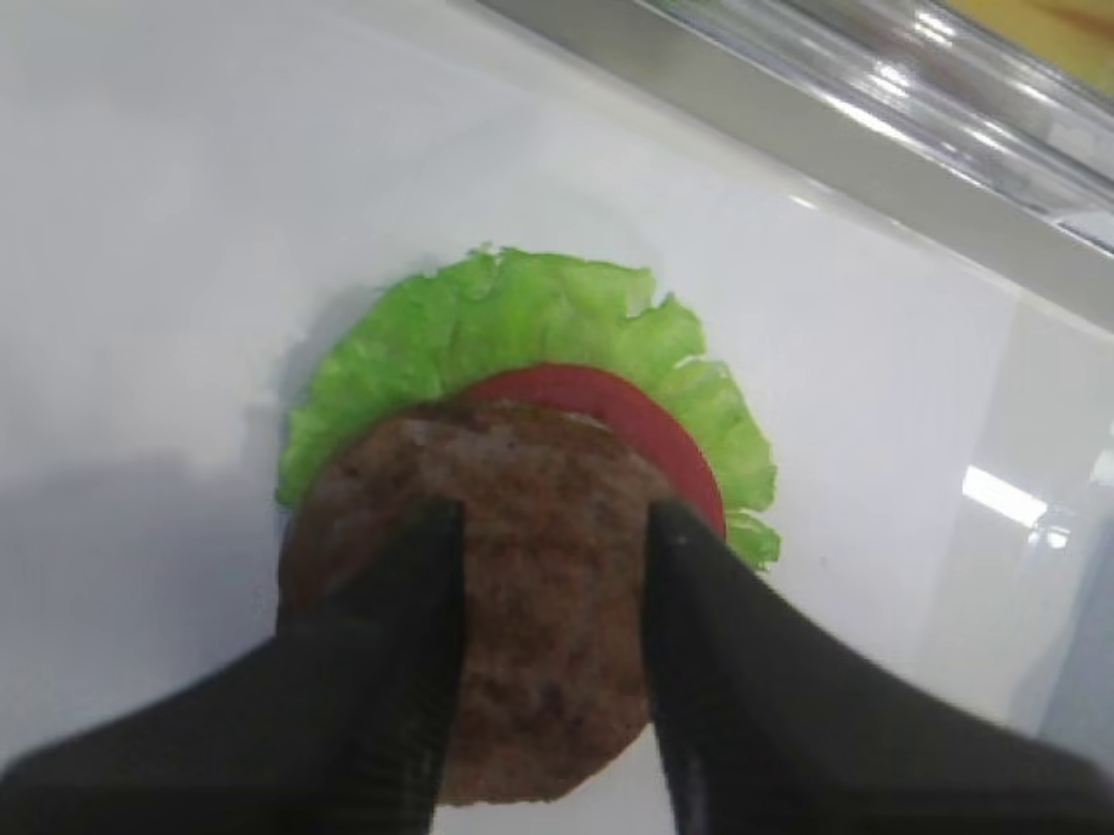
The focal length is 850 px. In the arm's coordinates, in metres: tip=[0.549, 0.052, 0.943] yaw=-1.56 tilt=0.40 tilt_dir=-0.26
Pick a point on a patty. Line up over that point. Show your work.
Patty: at (554, 491)
Going straight down, the gripper lands at: (545, 543)
Error right in the picture ≈ 0.002 m
Error up in the picture ≈ 0.008 m
Picture right, in the arm's axes = (cos(yaw), sin(yaw)) = (cos(-1.56), sin(-1.56)) = (0.011, -1.000)
Picture up, in the arm's axes = (-sin(yaw), cos(yaw)) = (1.000, 0.011)
Move = error right * picture right + error up * picture up = 0.002 * (0.011, -1.000) + 0.008 * (1.000, 0.011) = (0.008, -0.002) m
New position = tip + move = (0.549, 0.052) + (0.008, -0.002) = (0.557, 0.050) m
Distance to move = sqrt(0.008^2 + (-0.002)^2) = 0.008 m
Lined up before the move (within 0.02 m)? 0.008 < 0.02, so yes
